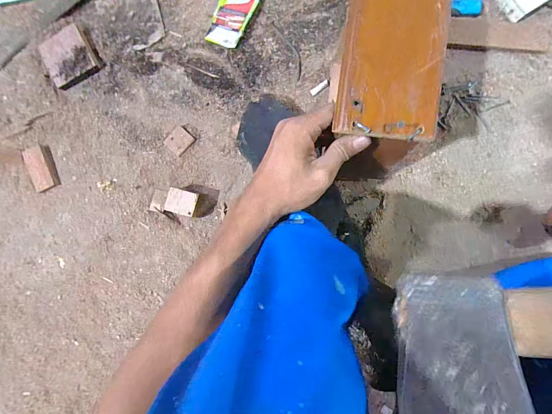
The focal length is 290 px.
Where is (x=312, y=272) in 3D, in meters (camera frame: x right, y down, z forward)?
(0.026, 0.047, 0.209)

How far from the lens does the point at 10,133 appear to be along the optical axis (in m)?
0.53

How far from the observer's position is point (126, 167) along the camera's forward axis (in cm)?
49.5

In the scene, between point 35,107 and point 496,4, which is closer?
point 496,4

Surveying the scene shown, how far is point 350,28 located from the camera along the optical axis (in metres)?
0.27

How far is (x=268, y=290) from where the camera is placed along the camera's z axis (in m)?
0.21

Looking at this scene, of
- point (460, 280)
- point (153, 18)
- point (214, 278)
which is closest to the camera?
point (460, 280)

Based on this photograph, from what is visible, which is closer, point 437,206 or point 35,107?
point 437,206

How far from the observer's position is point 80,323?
20.08 inches

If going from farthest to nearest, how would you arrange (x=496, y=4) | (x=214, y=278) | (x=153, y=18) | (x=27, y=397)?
(x=27, y=397)
(x=153, y=18)
(x=496, y=4)
(x=214, y=278)

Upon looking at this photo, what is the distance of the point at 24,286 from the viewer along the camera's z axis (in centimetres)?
53.9

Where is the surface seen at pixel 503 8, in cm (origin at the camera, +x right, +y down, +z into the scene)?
(32.1, -28.0, 41.3)

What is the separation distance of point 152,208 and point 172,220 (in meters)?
0.04

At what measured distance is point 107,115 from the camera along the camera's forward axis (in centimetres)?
49.9

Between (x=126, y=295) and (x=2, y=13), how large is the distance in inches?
21.87

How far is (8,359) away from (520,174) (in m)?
0.93

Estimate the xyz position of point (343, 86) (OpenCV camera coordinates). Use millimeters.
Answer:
(62, -111, 269)

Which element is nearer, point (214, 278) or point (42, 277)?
point (214, 278)

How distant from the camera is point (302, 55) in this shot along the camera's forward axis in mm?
450

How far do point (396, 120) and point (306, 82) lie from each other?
231 millimetres

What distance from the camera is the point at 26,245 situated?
1.771 feet

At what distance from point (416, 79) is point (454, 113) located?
0.695 ft

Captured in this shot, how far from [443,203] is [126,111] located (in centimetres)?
52.6
